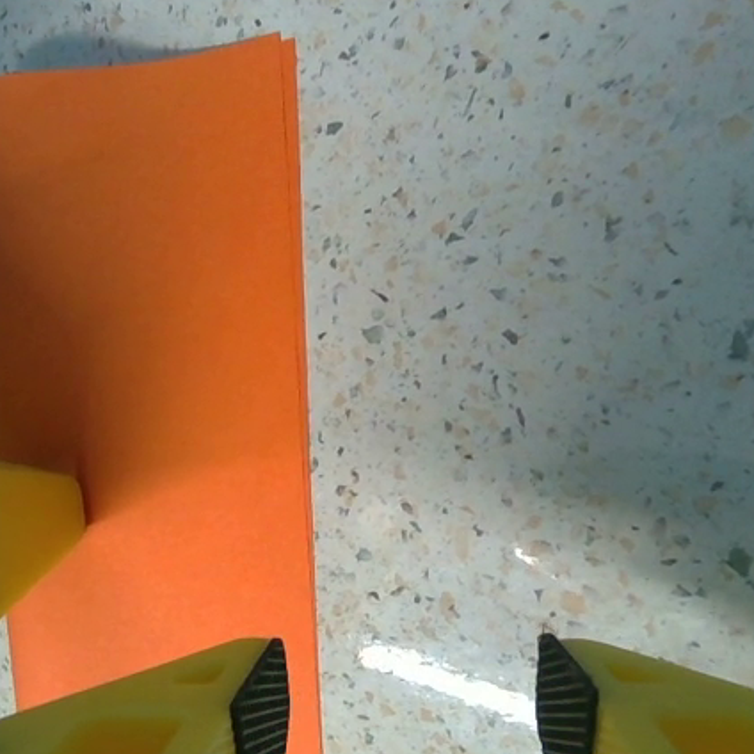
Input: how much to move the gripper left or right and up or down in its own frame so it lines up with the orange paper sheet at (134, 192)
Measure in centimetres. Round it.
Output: 6 centimeters left and 5 centimeters up
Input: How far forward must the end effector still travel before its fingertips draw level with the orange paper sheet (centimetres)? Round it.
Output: 9 centimeters
